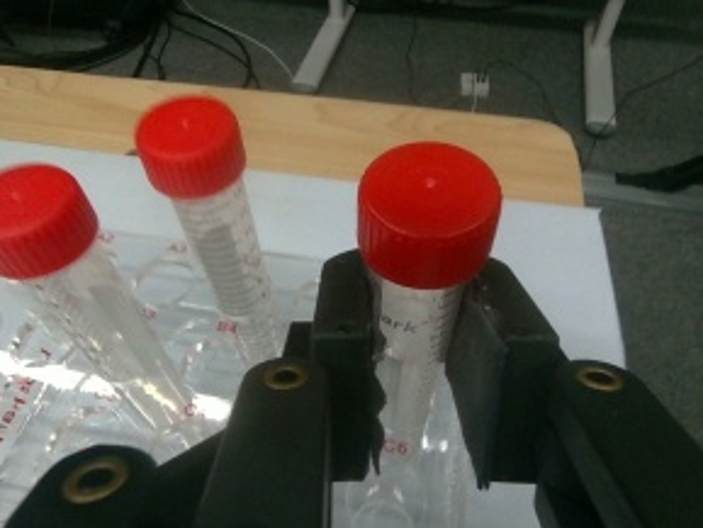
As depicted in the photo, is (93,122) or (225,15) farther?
(225,15)

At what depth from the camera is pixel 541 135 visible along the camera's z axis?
1.088 ft

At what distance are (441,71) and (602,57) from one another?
16.68 inches

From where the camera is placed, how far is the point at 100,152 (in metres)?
0.329

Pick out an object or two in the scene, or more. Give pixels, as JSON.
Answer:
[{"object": "red-capped tube", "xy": [417, 329]}]

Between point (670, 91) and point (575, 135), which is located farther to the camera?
point (670, 91)

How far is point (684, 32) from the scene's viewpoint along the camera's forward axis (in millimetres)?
1532

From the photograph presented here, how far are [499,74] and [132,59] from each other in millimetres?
1021

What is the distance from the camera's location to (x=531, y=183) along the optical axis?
304 millimetres

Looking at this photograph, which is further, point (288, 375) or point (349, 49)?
point (349, 49)

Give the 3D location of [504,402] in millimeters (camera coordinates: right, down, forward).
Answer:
(22, 20, 74)

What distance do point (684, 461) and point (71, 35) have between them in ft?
5.756

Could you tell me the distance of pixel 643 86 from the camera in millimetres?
1367

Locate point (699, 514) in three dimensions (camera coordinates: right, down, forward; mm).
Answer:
(32, 23, 47)

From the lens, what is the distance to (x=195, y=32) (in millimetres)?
1577

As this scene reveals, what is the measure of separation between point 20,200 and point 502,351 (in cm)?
8.6

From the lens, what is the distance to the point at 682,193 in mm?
1121

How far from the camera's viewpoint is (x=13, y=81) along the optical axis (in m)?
0.377
